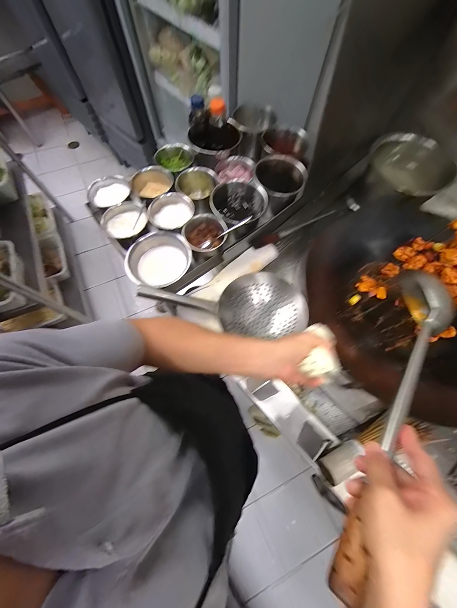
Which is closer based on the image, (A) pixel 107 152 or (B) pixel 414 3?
(B) pixel 414 3

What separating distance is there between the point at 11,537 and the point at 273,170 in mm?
791

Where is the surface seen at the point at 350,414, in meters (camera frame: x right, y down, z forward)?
(0.311, 0.283, 0.575)

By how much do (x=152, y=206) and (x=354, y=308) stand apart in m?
0.610

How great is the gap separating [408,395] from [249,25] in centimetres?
96.8

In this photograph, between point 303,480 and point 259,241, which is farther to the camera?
point 303,480

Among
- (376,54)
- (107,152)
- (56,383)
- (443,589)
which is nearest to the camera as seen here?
(56,383)

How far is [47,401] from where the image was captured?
187mm

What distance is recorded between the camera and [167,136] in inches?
49.87

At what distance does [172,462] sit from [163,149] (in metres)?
0.820

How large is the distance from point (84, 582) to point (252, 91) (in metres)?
1.126

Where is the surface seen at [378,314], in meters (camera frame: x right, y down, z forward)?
(0.359, 0.025, 0.541)

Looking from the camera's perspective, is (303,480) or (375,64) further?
(303,480)

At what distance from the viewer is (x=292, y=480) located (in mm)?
1123

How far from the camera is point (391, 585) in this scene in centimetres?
19.2

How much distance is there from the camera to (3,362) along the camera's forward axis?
0.183 meters

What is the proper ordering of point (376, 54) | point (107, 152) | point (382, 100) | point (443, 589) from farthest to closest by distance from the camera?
point (107, 152), point (382, 100), point (376, 54), point (443, 589)

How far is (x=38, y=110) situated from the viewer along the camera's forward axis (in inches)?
65.41

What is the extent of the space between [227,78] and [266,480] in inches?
65.88

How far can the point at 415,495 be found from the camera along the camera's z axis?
222 millimetres

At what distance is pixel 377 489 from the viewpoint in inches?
9.03

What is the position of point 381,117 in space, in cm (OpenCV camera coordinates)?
(45.7, -55.9, 67.7)

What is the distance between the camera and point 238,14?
1.927 feet
